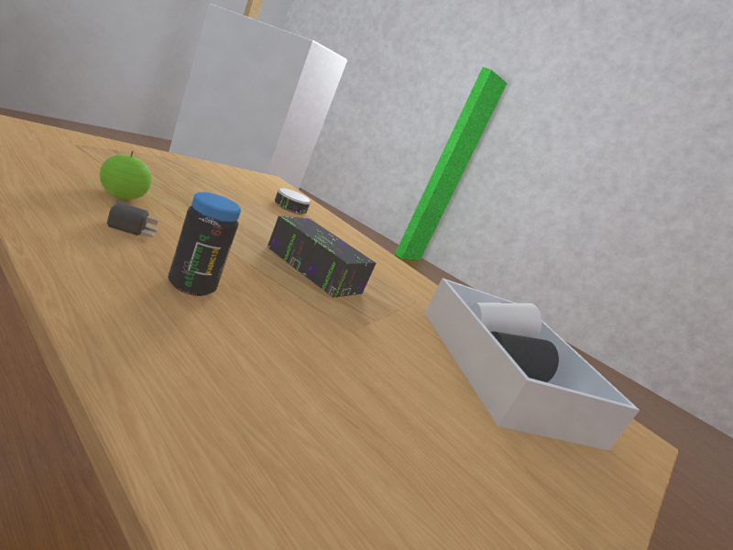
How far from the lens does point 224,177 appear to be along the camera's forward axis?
3.714ft

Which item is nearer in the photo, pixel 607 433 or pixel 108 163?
pixel 607 433

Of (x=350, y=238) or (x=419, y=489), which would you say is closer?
(x=419, y=489)

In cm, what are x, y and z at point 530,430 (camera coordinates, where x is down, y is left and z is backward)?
(20.5, -21.7, -59.8)

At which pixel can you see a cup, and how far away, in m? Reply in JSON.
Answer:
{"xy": [509, 318], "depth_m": 0.756}

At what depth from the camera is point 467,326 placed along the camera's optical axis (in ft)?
2.319

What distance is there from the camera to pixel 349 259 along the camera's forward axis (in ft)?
2.410

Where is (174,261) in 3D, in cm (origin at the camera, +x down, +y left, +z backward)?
(-1.6, 23.5, -55.2)

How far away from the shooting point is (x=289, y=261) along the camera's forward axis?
0.785 metres

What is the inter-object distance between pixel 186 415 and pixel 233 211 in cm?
24.8

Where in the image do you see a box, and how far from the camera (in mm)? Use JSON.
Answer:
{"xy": [321, 256], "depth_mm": 744}

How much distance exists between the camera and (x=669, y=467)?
678 millimetres

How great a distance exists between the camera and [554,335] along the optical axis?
797 mm

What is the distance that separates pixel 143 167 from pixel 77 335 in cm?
40.2

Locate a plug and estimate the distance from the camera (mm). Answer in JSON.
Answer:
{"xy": [131, 219], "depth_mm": 631}

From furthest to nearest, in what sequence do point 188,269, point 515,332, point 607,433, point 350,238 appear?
point 350,238, point 515,332, point 607,433, point 188,269

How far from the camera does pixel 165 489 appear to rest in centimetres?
31.6

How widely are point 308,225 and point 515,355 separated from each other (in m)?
0.412

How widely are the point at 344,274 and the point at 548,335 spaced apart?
0.389 metres

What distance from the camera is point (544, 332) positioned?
0.821 m
